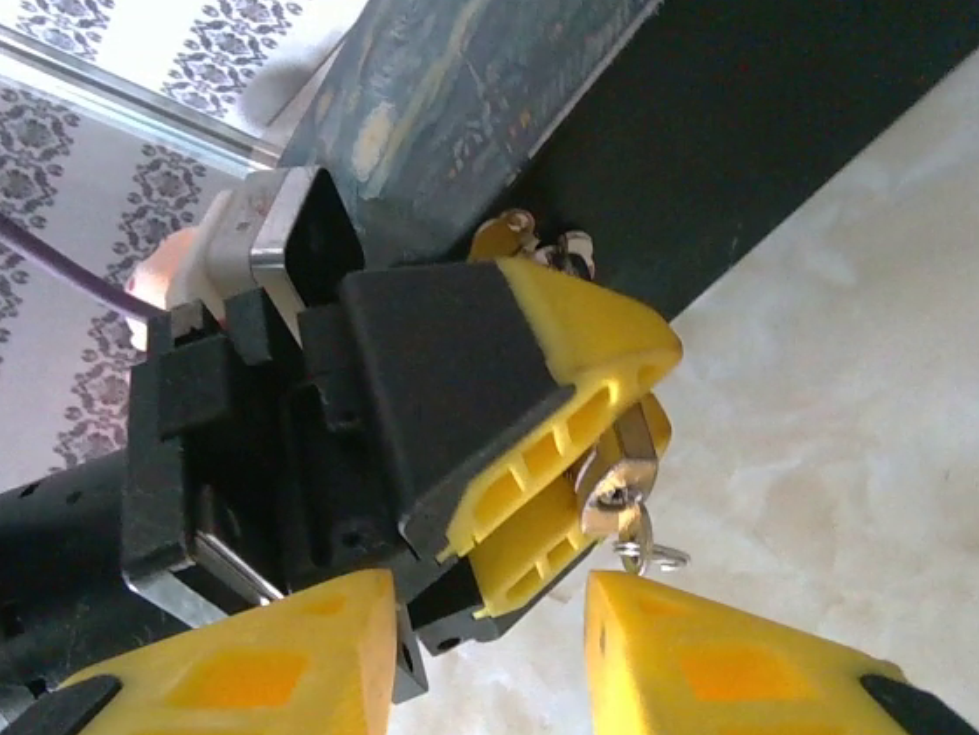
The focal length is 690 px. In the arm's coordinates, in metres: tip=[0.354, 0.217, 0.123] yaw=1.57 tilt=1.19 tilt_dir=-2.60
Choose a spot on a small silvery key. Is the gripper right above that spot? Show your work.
Small silvery key: pixel (631, 546)
Spot straight below the gripper: (886, 634)
Offset right in the image: about -0.025 m
Offset up in the image: about 0.018 m
Image right, in the arm's axes = (cos(yaw), sin(yaw)) = (cos(1.57), sin(1.57)) = (0.001, 1.000)
Image up, in the arm's axes = (-sin(yaw), cos(yaw)) = (-1.000, 0.001)
Move = offset right * image right + offset up * image up = -0.025 * (0.001, 1.000) + 0.018 * (-1.000, 0.001) = (-0.018, -0.025) m
Target = tip + move = (0.354, 0.217) + (-0.018, -0.025) = (0.336, 0.192) m
Length of the move = sqrt((-0.018)^2 + (-0.025)^2) = 0.031 m
Lined up (within 0.02 m)? 0.031 >= 0.02, so no
